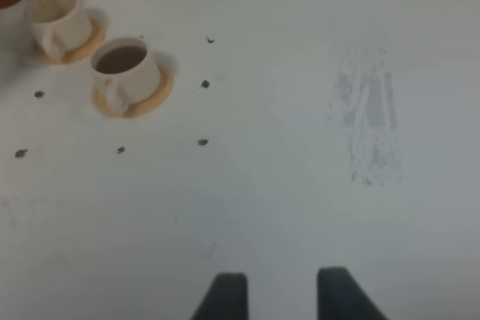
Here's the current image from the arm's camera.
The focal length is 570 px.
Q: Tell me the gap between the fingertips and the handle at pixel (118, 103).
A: 40.7 cm
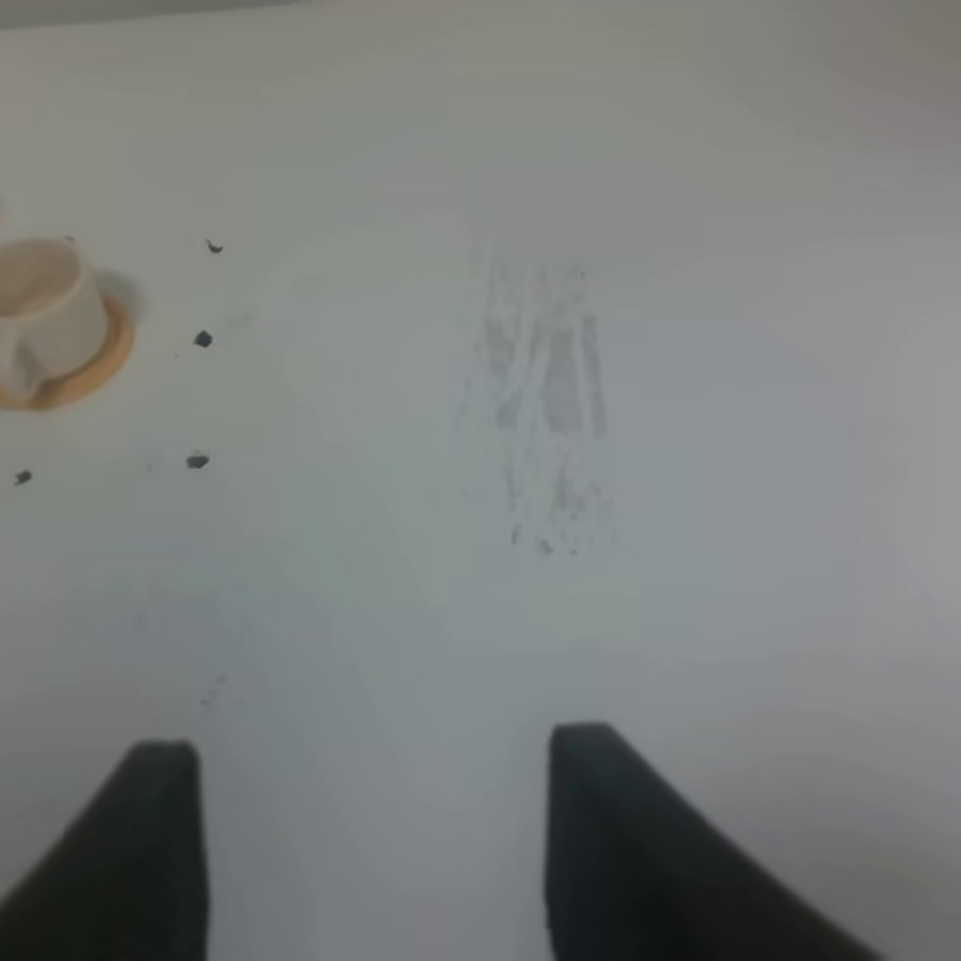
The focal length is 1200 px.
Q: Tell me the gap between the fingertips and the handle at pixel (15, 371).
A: 40.3 cm
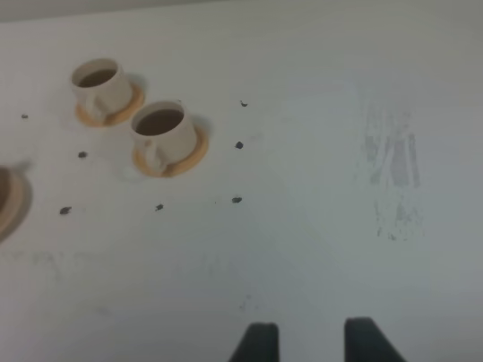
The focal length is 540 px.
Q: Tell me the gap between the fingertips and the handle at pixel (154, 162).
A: 40.6 cm
